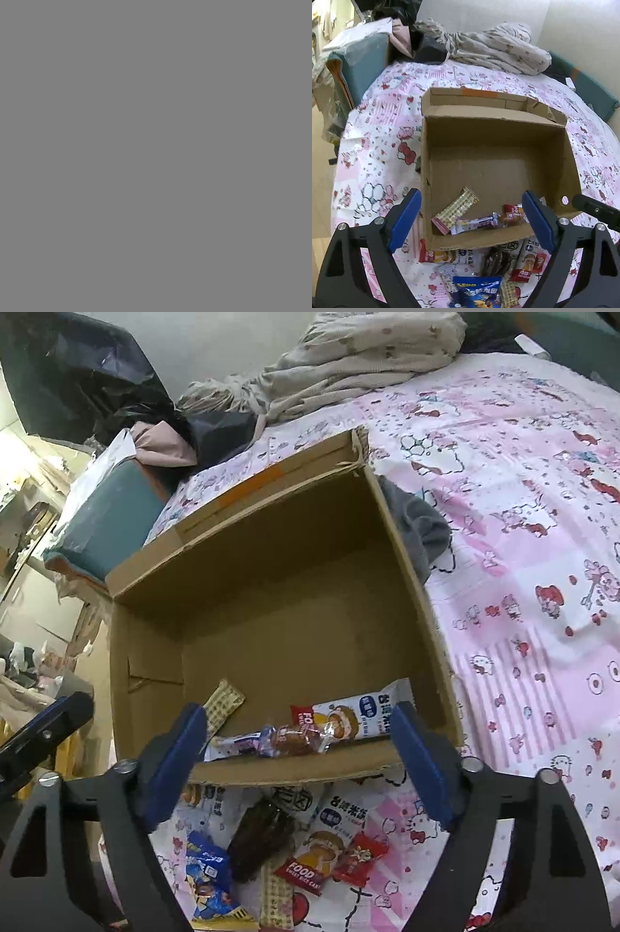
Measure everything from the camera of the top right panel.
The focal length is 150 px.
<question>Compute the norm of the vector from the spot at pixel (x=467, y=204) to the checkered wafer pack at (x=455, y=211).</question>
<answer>2.8cm</answer>
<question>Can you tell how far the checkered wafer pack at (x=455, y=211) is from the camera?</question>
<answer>24.4cm</answer>
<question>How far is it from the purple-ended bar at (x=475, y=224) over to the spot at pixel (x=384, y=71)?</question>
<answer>78.6cm</answer>
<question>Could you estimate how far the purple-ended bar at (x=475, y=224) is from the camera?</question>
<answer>24.2cm</answer>
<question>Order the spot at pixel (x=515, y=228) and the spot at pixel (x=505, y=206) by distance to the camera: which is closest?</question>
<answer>The spot at pixel (x=515, y=228)</answer>
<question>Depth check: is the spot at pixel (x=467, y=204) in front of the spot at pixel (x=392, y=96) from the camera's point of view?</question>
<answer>Yes</answer>
